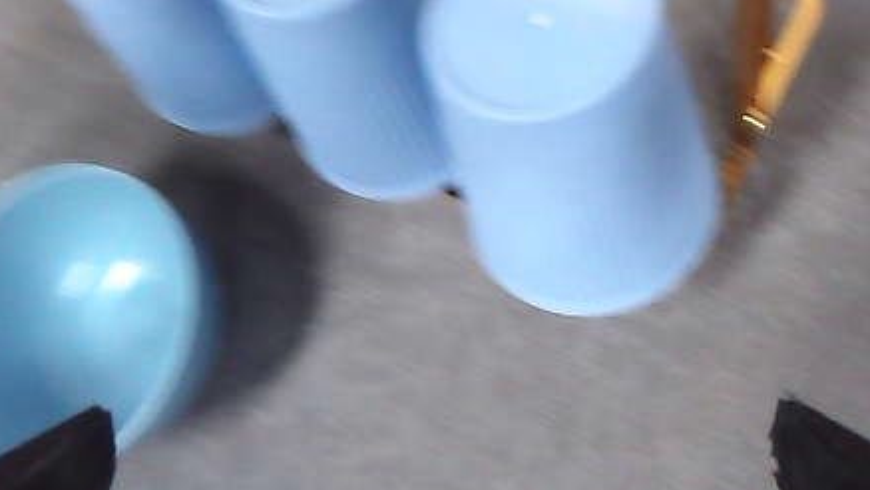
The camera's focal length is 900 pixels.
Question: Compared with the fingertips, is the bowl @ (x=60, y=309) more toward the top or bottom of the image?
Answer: top

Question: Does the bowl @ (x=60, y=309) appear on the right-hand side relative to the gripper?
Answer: nope

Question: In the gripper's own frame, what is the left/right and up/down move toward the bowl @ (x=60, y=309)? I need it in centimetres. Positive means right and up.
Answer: (-16.5, -10.4)

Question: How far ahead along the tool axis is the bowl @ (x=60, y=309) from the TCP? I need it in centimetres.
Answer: 24.3

